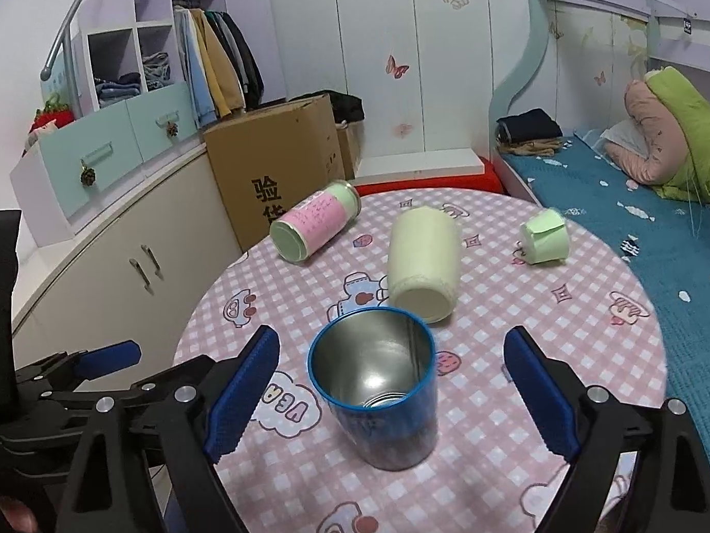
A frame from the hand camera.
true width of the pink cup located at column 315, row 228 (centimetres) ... 7
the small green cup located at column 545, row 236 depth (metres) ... 0.33
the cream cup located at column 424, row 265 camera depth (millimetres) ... 283
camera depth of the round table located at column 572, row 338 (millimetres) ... 260
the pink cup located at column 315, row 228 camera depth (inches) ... 16
